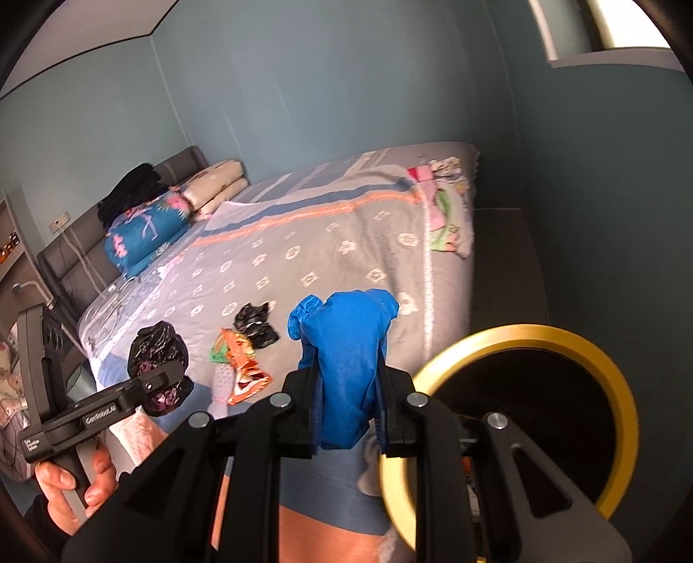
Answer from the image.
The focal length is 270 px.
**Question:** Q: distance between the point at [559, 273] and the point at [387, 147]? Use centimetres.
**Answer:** 127.7 cm

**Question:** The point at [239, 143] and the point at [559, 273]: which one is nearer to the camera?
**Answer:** the point at [559, 273]

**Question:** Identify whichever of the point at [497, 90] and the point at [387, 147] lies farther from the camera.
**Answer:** the point at [387, 147]

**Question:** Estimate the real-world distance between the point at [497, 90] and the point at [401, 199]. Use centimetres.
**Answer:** 111.6 cm

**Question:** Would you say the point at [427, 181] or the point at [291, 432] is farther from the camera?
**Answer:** the point at [427, 181]

